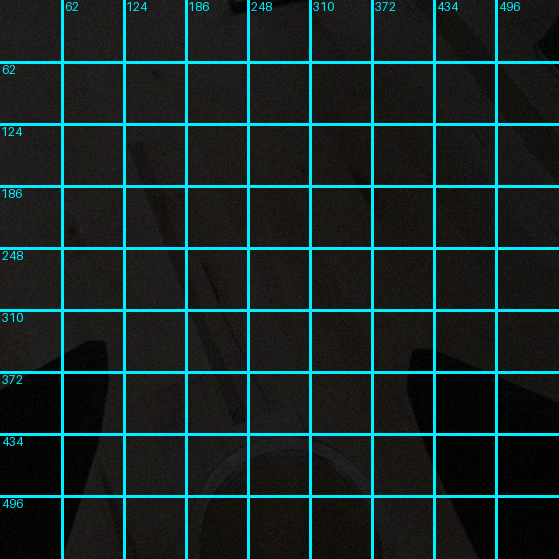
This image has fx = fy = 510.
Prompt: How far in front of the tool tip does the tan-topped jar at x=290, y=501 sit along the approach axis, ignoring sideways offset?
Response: 19 mm

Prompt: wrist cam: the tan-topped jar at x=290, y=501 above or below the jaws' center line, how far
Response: down: 56 mm

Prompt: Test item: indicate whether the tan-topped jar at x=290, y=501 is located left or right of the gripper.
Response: right

